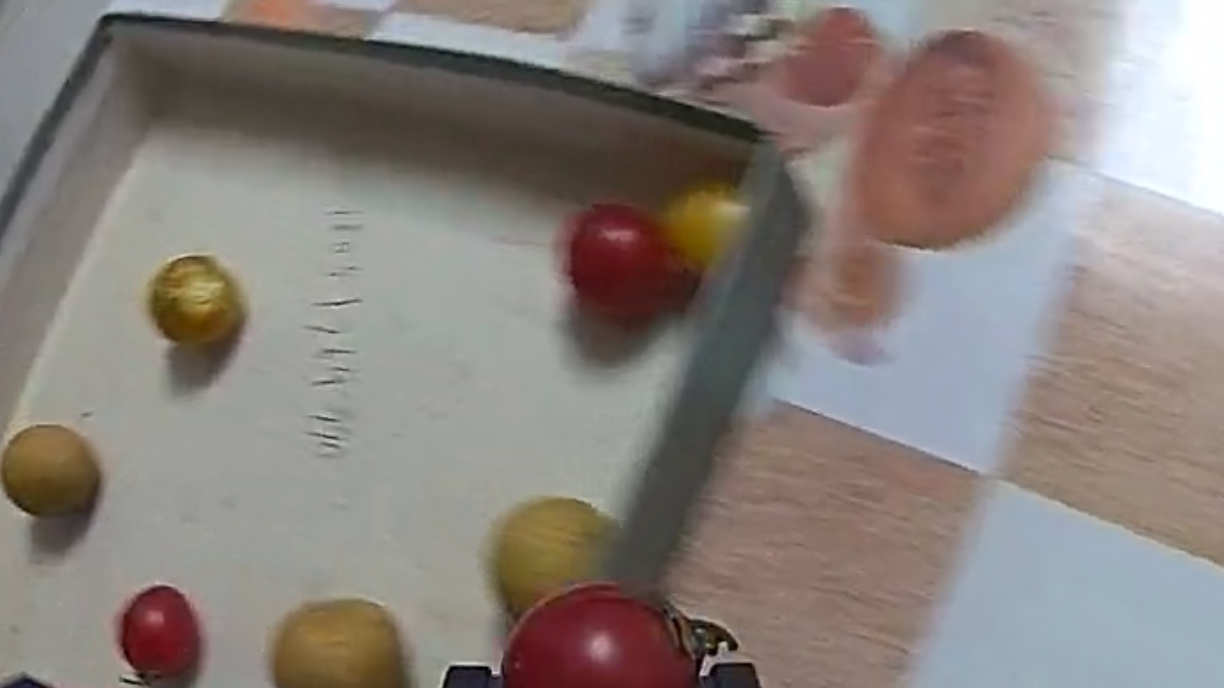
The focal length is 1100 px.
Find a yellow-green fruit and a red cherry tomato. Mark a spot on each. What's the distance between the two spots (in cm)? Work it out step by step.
Yellow-green fruit: at (546, 549), depth ≈ 19.5 cm
Red cherry tomato: at (595, 662), depth ≈ 11.2 cm
Offset across the image ≈ 0.9 cm
Depth offset = 19.5 - 11.2 = 8.3 cm
Total distance = sqrt(offset across the image^2 + depth offset^2) = sqrt(0.9^2 + 8.3^2) = 8.3 cm
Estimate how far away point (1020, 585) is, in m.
0.186
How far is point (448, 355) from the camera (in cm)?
23.9
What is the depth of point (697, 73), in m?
0.240
